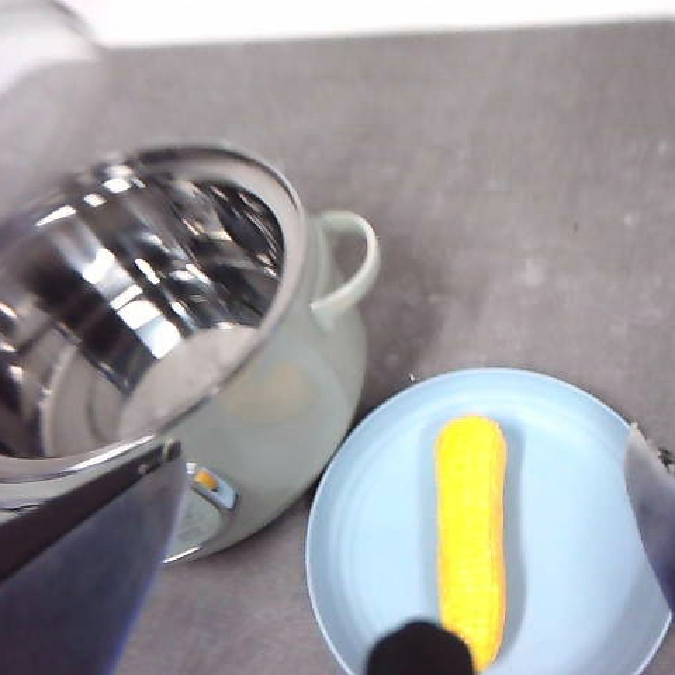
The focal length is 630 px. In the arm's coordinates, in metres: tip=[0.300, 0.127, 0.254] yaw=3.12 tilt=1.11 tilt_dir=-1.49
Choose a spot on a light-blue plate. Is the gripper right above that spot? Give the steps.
Light-blue plate: at (611, 587)
Going straight down, the gripper lands: below the image
Offset right in the image ≈ 0.034 m
Offset up in the image ≈ -0.032 m (measured parallel to the ground, though from here the point appears above the landing spot)
Image right, in the arm's axes = (cos(yaw), sin(yaw)) = (cos(3.12), sin(3.12)) = (-1.000, 0.022)
Image up, in the arm's axes = (-sin(yaw), cos(yaw)) = (-0.022, -1.000)
Move = offset right × image right + offset up × image up = 0.034 × (-1.000, 0.022) + (-0.032) × (-0.022, -1.000) = (-0.033, 0.033) m
Goal = tip + move = (0.300, 0.127) + (-0.033, 0.033) = (0.267, 0.160) m
Distance to move = √((-0.033)² + 0.033²) = 0.047 m
Lined up (within 0.02 m)? 0.047 ≥ 0.02, so no
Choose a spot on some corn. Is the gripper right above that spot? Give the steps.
Corn: at (470, 453)
Going straight down, the gripper lands: below the image
Offset right in the image ≈ -0.001 m
Offset up in the image ≈ 0.116 m
Image right, in the arm's axes = (cos(yaw), sin(yaw)) = (cos(3.12), sin(3.12)) = (-1.000, 0.022)
Image up, in the arm's axes = (-sin(yaw), cos(yaw)) = (-0.022, -1.000)
Move = offset right × image right + offset up × image up = -0.001 × (-1.000, 0.022) + 0.116 × (-0.022, -1.000) = (-0.002, -0.116) m
Goal = tip + move = (0.300, 0.127) + (-0.002, -0.116) = (0.298, 0.011) m
Distance to move = √((-0.002)² + (-0.116)²) = 0.116 m
Lined up (within 0.02 m)? 0.116 ≥ 0.02, so no
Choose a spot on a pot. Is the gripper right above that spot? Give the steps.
Pot: at (166, 303)
Going straight down, the gripper lands: below the image
Offset right in the image ≈ -0.214 m
Offset up in the image ≈ 0.254 m
Image right, in the arm's axes = (cos(yaw), sin(yaw)) = (cos(3.12), sin(3.12)) = (-1.000, 0.022)
Image up, in the arm's axes = (-sin(yaw), cos(yaw)) = (-0.022, -1.000)
Move = offset right × image right + offset up × image up = -0.214 × (-1.000, 0.022) + 0.254 × (-0.022, -1.000) = (0.208, -0.259) m
Goal = tip + move = (0.300, 0.127) + (0.208, -0.259) = (0.508, -0.132) m
Distance to move = √(0.208² + (-0.259)²) = 0.332 m
Lined up (within 0.02 m)? 0.332 ≥ 0.02, so no
